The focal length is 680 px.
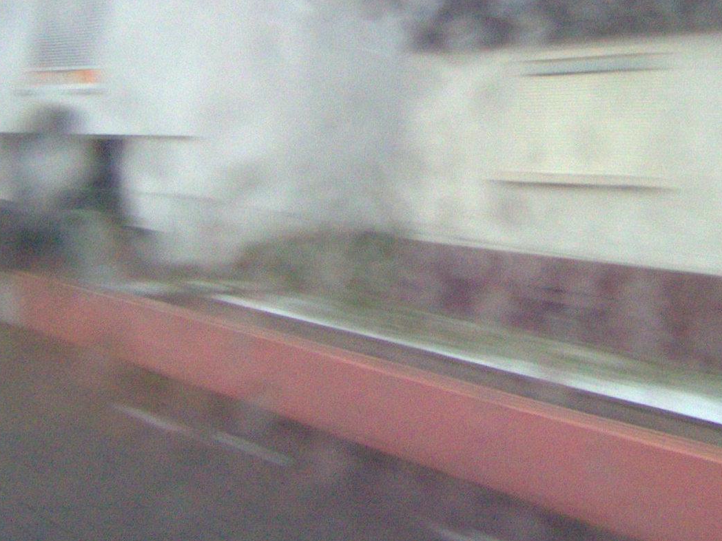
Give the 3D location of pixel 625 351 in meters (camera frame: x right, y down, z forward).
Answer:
(2.48, 0.73, 6.19)

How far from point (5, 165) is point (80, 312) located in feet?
19.9

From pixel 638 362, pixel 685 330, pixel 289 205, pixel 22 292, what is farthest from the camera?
pixel 289 205

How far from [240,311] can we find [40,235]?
2.12 metres

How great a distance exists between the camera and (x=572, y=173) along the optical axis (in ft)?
22.0

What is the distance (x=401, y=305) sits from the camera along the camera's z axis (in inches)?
281

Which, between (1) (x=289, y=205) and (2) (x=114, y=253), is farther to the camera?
(1) (x=289, y=205)

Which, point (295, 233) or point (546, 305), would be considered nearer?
point (546, 305)

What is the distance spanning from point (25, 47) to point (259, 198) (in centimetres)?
417

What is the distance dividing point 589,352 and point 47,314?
4.68 m

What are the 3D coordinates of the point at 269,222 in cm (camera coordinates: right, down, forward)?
(-121, -63, 932)

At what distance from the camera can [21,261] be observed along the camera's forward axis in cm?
695

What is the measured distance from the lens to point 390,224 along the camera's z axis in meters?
11.8

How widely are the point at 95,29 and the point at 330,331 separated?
6.28m

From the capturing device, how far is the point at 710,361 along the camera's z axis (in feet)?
19.1

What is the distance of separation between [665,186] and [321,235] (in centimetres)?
538

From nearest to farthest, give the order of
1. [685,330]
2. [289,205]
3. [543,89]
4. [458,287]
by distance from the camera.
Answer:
[685,330]
[543,89]
[458,287]
[289,205]

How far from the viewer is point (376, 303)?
7152 millimetres

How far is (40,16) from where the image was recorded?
1002cm

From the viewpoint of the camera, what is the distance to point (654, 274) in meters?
6.17

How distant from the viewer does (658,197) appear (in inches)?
243

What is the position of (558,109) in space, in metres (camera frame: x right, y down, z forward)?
(2.05, -1.61, 6.84)

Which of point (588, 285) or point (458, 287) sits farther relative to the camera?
point (458, 287)
